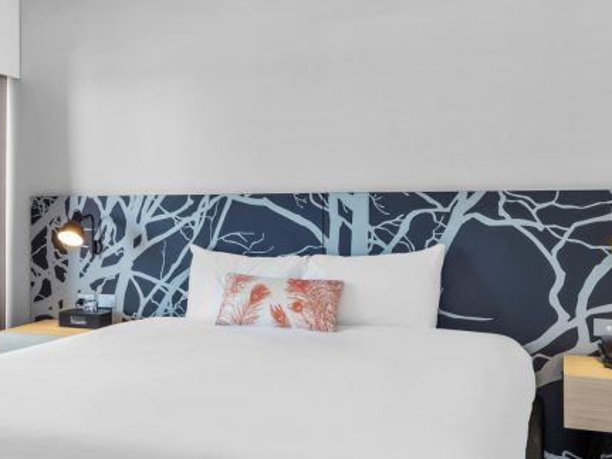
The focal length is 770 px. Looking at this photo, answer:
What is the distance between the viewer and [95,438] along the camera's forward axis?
1.91m

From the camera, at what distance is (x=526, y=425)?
2.39 meters

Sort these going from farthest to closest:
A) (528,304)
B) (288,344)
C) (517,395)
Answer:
(528,304) > (288,344) > (517,395)

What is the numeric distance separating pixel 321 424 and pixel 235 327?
1.52 meters

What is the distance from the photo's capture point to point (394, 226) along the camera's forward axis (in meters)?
3.82

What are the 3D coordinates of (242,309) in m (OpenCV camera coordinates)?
(-0.30, 0.37, 3.52)

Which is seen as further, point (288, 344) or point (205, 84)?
point (205, 84)

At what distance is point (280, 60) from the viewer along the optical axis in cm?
405

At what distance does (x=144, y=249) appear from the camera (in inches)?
165

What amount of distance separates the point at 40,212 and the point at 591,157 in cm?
292

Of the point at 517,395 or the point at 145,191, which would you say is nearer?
the point at 517,395

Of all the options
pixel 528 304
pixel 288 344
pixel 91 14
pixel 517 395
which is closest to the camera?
pixel 517 395

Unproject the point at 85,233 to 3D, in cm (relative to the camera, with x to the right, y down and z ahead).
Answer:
(-127, 2, 429)

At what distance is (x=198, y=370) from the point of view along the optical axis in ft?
8.40

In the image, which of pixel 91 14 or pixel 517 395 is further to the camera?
pixel 91 14

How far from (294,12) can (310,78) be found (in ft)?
1.18

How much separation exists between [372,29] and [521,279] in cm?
140

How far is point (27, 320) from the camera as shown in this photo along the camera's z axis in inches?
177

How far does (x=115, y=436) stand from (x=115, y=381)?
478mm

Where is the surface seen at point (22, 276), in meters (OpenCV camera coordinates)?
(-1.74, 0.29, 4.51)

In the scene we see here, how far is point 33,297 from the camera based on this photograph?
445 cm

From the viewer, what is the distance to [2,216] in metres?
4.44

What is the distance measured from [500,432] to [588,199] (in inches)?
70.8
